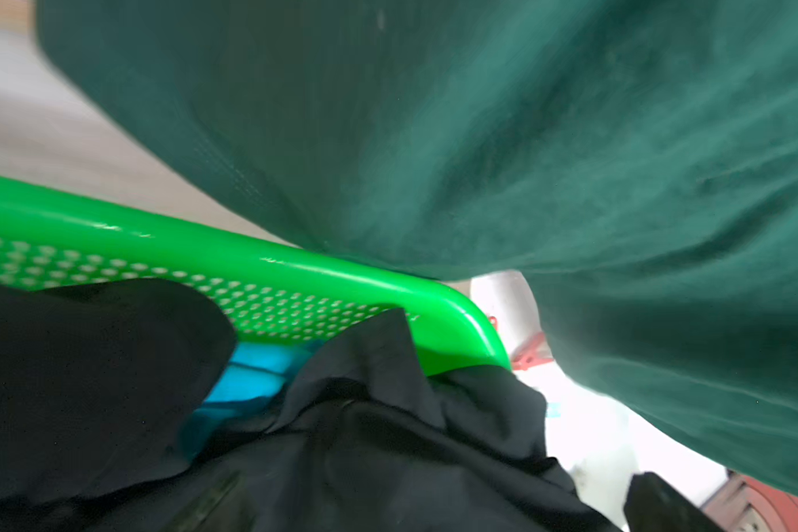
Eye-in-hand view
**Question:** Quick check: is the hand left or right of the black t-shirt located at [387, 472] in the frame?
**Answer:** right

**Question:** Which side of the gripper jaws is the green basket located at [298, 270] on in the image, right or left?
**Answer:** left

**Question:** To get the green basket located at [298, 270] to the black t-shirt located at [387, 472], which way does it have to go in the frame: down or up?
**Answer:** down

